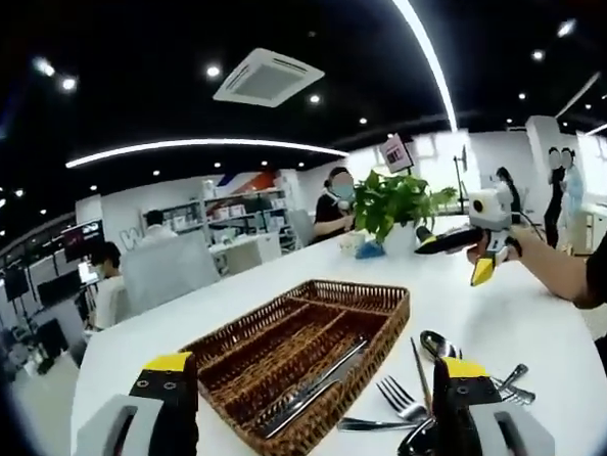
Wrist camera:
Is it the wicker tray @ [372, 292] or the point at [233, 267] that's farther from the camera?
Answer: The point at [233, 267]
If I drew a straight line from the point at [141, 330] to the wicker tray @ [372, 292], how long would it be? Round it.
Answer: 0.7 meters
What's the camera's distance to the point at [230, 89]? Round it.
Answer: 1.8 meters
Between the point at [195, 385] and the point at [191, 208], how much farther out is the latter? Round it.
Answer: 4.0 meters
Which of the point at [201, 125] and the point at [141, 330] is at the front, depth-wise?
Answer: The point at [141, 330]
How far is it from the point at [195, 385] over to the point at [233, 267]? Round it.
Answer: 3.2 meters
depth of the point at [166, 259]
Round it.
Answer: 0.8 meters
Estimate the distance that separates the point at [166, 259] and the point at [230, 89]. Round it.
Answer: 1.9 meters
